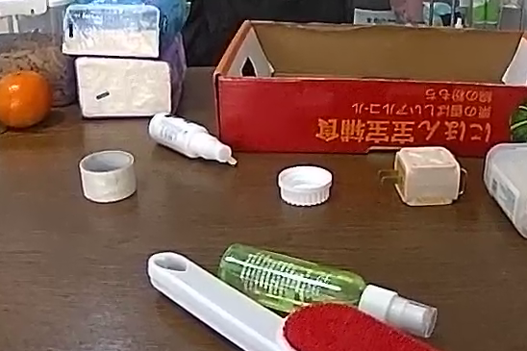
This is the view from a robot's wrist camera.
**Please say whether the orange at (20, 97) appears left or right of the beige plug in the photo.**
left

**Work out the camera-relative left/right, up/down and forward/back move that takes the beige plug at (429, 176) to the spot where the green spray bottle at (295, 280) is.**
left: 93 mm; down: 66 mm; back: 139 mm

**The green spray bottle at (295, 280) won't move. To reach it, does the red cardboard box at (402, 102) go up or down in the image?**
down

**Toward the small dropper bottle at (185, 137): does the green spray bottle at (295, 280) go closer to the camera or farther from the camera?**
farther

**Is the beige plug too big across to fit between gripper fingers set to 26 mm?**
yes

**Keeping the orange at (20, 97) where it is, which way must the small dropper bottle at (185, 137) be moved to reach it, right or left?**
left

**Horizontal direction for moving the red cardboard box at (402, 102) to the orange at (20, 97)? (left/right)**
left

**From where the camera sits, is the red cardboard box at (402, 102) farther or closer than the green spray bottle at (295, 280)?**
farther

